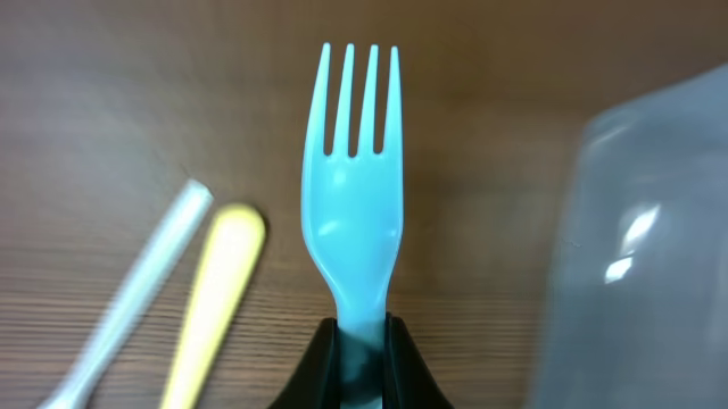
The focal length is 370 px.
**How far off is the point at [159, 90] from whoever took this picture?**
16.2 cm.

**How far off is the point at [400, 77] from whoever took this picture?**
17.9 cm.

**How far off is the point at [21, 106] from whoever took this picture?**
15.3 cm.

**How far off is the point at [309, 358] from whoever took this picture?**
7.1 cm.

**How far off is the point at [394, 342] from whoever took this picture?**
7.7 cm.

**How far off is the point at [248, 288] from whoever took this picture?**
16.9 cm.

